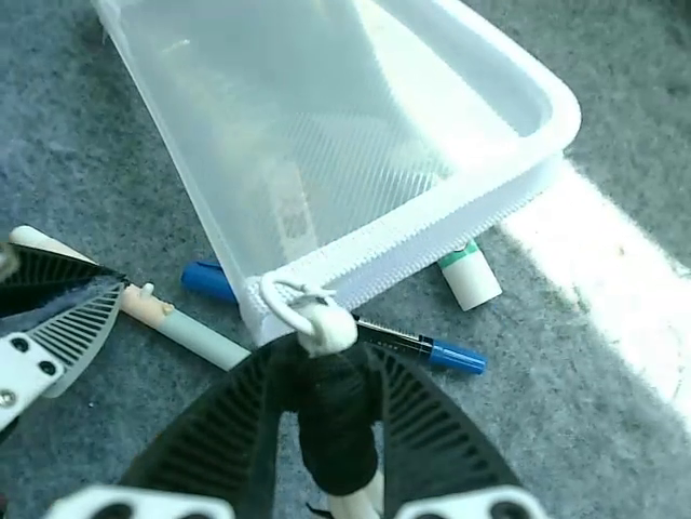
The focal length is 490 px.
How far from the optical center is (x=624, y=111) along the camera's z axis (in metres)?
0.257

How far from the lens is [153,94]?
24.1cm

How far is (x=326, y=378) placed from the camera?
4.22 inches

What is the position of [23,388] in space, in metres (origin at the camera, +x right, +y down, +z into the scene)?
(-0.094, 0.036, 0.137)

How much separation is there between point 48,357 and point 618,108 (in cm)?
27.8

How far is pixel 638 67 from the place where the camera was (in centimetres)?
26.3

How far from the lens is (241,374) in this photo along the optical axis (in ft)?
0.349

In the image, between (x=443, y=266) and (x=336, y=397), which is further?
(x=443, y=266)

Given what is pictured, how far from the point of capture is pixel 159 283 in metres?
0.222

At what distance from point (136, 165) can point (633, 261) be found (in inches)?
9.65

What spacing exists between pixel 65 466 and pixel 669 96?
13.49 inches

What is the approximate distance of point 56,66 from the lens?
24.0 cm

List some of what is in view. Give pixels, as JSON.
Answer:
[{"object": "green band", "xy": [459, 256]}]

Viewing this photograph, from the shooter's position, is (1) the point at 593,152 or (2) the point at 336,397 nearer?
(2) the point at 336,397

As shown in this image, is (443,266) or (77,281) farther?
(443,266)

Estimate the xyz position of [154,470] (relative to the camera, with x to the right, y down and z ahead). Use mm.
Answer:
(-34, 35, 81)

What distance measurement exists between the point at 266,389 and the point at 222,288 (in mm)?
120

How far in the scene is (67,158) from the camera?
0.758 feet
